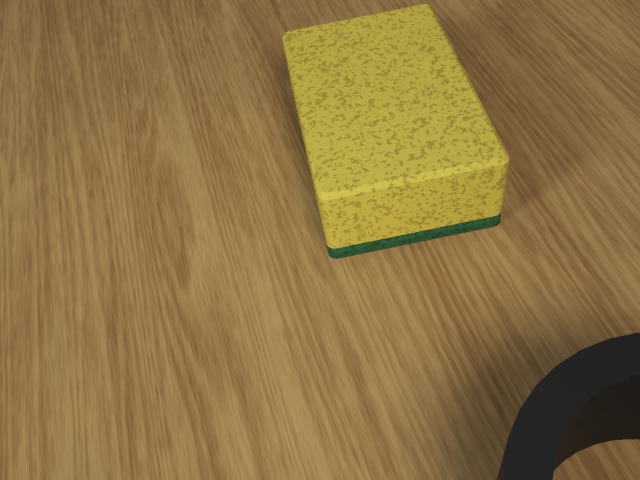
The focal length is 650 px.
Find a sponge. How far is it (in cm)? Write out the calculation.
Pixel: (393, 132)
Endpoints: (304, 146), (484, 110)
Size in the image = √((484 - 304)² + (146 - 110)²) = 184 px
Real size ≈ 7.4 cm
Depth = focal length × real size / size in the image = 650 × 7.4 / 184 = 26.1 cm
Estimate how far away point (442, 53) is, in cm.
28.9
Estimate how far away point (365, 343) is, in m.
0.247
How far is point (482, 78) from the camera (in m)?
0.337
